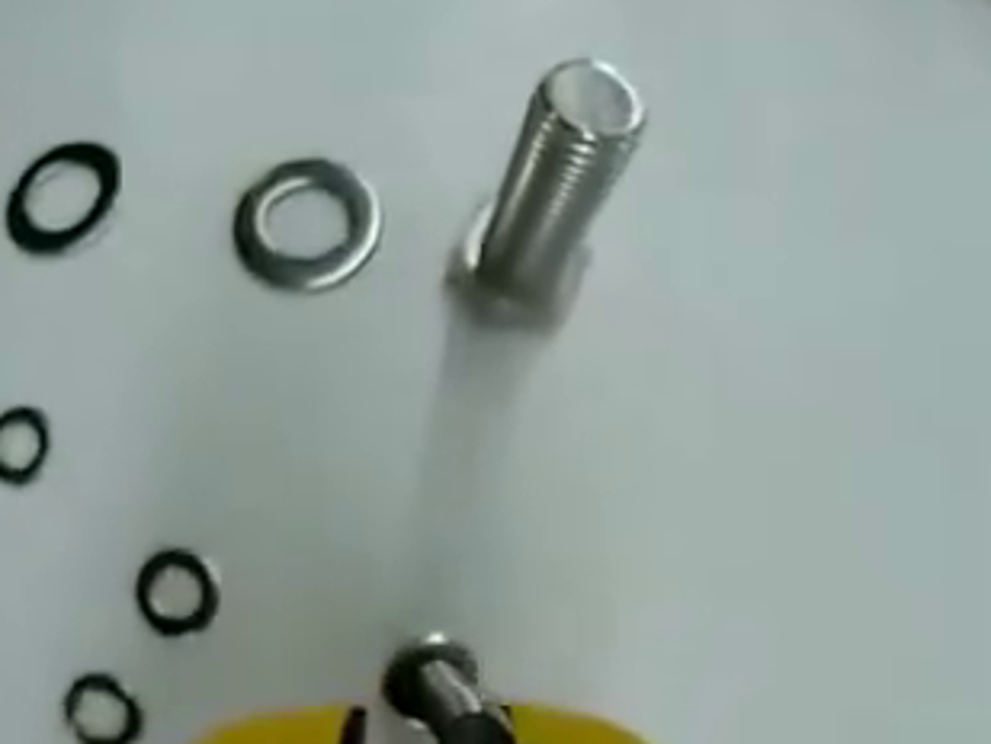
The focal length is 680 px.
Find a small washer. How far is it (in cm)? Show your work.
Pixel: (290, 270)
Opposite edges: (235, 224), (380, 224)
Size in pixels = 380 - 235 = 145 px
Actual size ≈ 3.5 cm
Distance from the camera = focal length * actual size / size in pixels = 680 * 3.5 / 145 = 16.4 cm
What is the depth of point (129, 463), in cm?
14.2
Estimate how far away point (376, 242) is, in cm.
15.7
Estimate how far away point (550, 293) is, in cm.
14.3
